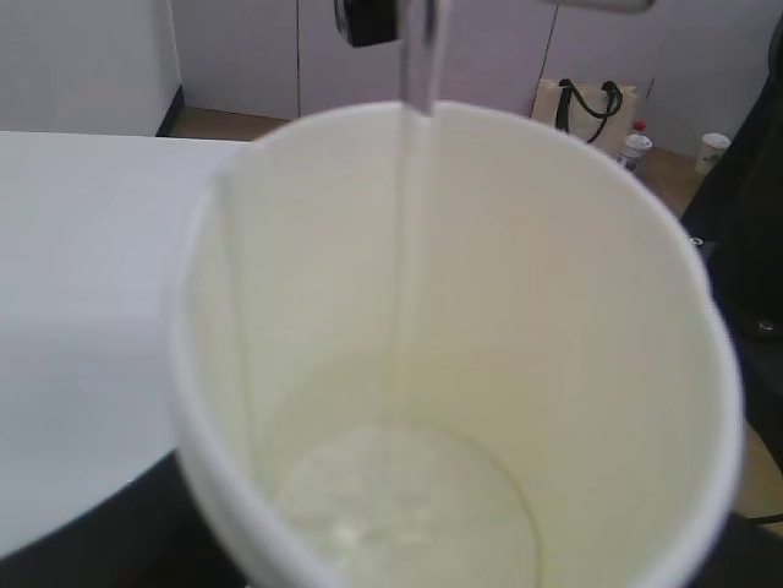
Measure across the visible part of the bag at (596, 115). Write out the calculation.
Real size: about 32.3 cm
Endpoints: (536, 101), (630, 123)
Size in pixels = sqrt((630 - 536)^2 + (123 - 101)^2) = 97 px
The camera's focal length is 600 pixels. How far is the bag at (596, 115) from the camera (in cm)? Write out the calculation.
Depth = focal length * real size / size in pixels = 600 * 32.3 / 97 = 199.8 cm
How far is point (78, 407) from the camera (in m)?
0.260
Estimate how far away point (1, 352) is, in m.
0.279
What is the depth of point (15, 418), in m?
0.252
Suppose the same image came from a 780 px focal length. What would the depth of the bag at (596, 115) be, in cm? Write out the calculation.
Depth = focal length * real size / size in pixels = 780 * 32.3 / 97 = 259.7 cm
